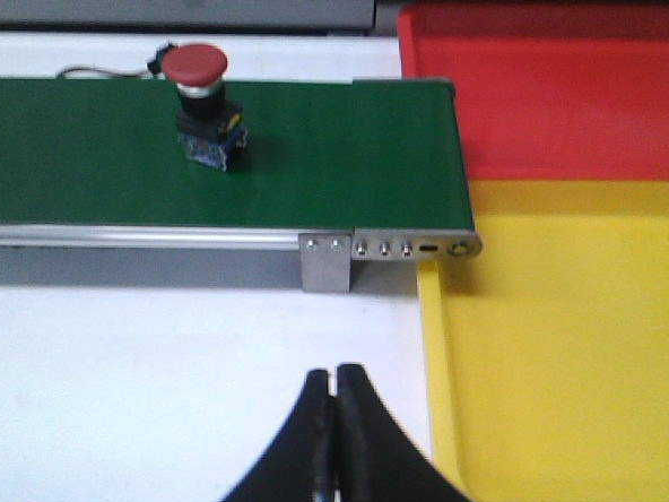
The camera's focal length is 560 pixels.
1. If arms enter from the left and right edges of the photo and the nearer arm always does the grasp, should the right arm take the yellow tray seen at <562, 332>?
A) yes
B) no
A
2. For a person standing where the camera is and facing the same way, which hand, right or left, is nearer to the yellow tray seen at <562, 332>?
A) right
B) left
A
